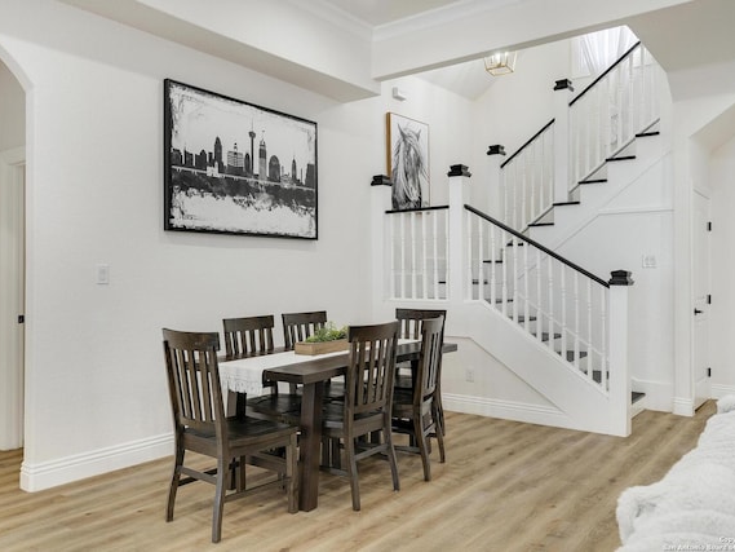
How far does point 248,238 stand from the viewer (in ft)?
15.7

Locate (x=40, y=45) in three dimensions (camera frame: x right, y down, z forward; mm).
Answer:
(-1913, -1346, 3522)

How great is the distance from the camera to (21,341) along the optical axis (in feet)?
14.5

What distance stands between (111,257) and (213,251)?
811 millimetres

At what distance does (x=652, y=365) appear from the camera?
5523mm

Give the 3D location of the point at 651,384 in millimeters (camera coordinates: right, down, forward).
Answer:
(2568, 981, 5507)

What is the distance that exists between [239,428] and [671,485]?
2518 millimetres

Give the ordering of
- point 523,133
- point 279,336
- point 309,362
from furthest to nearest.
point 523,133, point 279,336, point 309,362

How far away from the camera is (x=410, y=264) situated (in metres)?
6.27

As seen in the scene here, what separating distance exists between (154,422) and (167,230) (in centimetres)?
131

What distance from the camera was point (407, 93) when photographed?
6775 mm

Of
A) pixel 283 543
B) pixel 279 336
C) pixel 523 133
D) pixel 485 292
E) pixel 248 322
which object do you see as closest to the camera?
pixel 283 543

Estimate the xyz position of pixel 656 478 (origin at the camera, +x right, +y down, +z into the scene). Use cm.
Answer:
(173, 121, 364)

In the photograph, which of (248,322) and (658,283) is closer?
(248,322)

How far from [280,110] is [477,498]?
3.42 metres

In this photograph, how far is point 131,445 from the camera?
3.96 metres

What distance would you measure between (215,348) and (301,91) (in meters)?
3.21

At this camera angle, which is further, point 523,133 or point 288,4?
point 523,133

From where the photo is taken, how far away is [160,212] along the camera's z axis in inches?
164

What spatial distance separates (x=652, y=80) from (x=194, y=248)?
4537mm

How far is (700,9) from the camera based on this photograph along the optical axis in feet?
12.7

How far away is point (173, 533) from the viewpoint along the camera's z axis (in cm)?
287

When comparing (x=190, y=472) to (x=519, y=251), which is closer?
(x=190, y=472)
